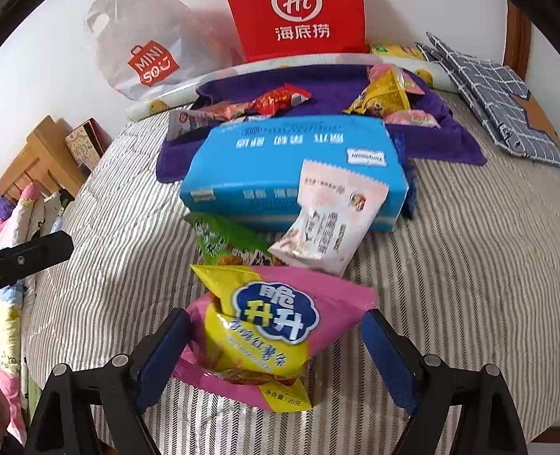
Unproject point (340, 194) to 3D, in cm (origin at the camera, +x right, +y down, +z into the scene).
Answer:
(3.5, -1.9, 13.5)

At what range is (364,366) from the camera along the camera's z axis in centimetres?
12.5

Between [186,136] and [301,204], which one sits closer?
[301,204]

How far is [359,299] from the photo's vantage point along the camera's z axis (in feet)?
0.382

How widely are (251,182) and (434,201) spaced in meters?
0.164

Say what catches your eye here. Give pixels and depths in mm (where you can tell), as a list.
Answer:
- purple towel (435, 132): 192 mm
- pink-and-yellow crisp bag (272, 326): 96 mm
- blue tissue pack (280, 159): 153 mm
- tall red paper bag (295, 16)
- green snack packet (221, 240): 135 mm

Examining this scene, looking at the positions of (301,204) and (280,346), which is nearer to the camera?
(280,346)

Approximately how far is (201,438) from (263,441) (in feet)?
0.147

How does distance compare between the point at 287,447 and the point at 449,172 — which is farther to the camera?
the point at 449,172

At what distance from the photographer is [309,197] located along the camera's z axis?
0.137m

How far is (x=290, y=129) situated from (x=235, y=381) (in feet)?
0.559

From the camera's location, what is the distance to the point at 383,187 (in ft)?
0.435

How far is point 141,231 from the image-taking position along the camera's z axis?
22.6 centimetres

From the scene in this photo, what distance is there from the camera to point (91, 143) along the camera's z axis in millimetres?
578

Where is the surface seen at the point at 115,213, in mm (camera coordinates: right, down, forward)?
(-210, -22, 252)

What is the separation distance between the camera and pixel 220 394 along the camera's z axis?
10.5 cm

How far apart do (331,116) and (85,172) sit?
31.14 inches

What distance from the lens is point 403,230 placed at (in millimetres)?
176
